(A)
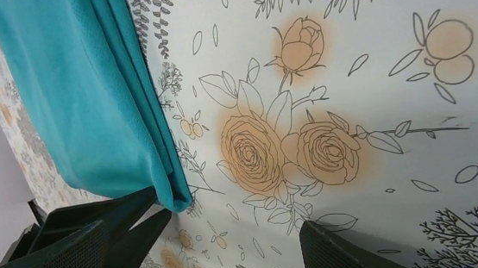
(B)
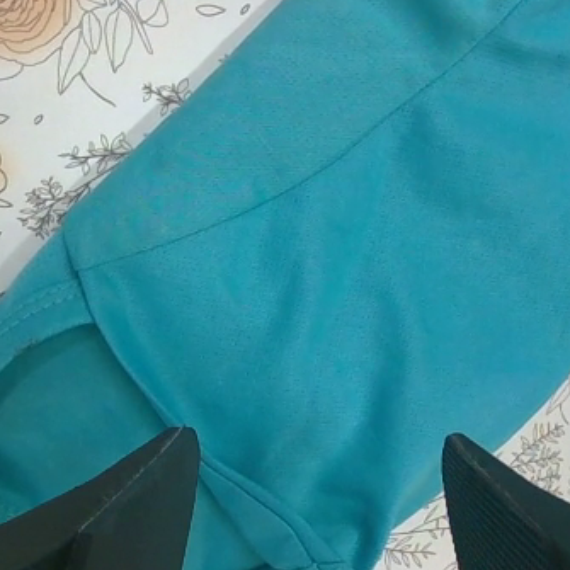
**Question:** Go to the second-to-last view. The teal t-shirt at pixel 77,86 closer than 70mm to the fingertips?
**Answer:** no

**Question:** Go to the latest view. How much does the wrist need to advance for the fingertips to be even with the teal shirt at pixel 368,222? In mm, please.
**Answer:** 95mm

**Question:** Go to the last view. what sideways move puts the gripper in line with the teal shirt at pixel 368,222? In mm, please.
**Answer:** right by 17mm

